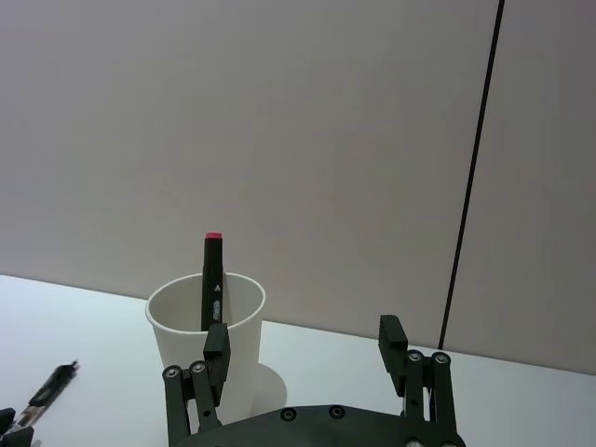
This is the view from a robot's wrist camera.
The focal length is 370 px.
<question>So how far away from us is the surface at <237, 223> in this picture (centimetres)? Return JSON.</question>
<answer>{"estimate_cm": 42}</answer>
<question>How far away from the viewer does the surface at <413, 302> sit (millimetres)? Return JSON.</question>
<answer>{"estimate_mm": 401}</answer>
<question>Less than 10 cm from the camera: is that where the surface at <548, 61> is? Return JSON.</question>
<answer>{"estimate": false}</answer>
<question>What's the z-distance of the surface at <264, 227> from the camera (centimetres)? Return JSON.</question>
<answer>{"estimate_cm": 42}</answer>
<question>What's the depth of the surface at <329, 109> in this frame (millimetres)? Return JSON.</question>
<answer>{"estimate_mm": 344}</answer>
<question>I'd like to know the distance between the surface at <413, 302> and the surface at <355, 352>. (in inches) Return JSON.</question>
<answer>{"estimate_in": 3}</answer>
